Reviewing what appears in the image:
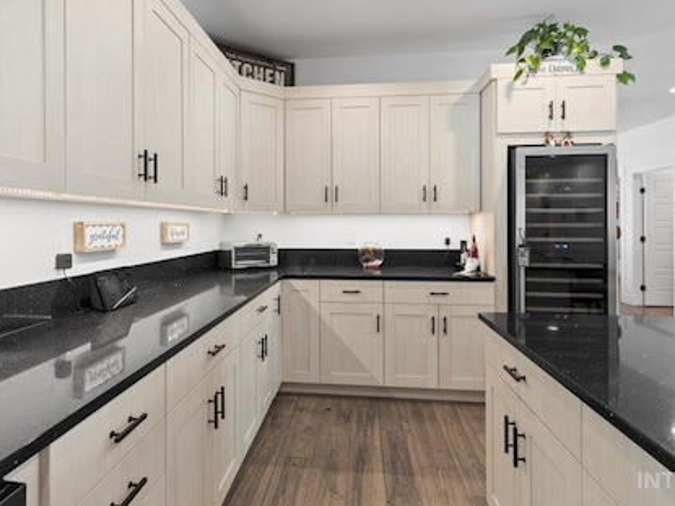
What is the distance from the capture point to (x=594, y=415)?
3.31ft

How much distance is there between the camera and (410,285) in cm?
321

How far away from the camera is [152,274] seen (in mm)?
2420

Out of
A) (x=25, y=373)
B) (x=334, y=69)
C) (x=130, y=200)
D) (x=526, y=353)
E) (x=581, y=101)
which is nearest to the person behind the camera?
(x=25, y=373)

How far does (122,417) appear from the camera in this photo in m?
1.05

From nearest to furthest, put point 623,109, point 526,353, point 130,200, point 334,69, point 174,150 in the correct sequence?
point 526,353, point 130,200, point 174,150, point 334,69, point 623,109

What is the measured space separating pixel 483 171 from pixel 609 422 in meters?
2.62

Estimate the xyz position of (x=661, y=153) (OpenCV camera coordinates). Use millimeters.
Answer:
(4600, -1441, 6304)

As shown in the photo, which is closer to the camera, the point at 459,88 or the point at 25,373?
the point at 25,373

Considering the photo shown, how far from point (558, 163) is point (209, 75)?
235 centimetres

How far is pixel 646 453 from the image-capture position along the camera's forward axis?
32.9 inches

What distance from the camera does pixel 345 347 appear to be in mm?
3267

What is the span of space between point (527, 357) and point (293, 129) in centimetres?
266

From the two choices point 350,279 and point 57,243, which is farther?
point 350,279

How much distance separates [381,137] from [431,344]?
1626 millimetres

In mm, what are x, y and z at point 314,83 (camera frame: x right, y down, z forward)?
(-208, -1514, 3734)

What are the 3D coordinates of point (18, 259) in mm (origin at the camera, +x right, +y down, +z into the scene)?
(-1136, 20, 1486)

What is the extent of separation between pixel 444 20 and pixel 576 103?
3.54 feet

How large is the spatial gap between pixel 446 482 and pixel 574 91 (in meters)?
2.58

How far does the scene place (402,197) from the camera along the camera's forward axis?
11.3 ft

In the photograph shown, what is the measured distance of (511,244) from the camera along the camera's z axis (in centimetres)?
305

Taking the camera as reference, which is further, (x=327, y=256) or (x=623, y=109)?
(x=623, y=109)

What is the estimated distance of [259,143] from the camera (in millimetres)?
3361
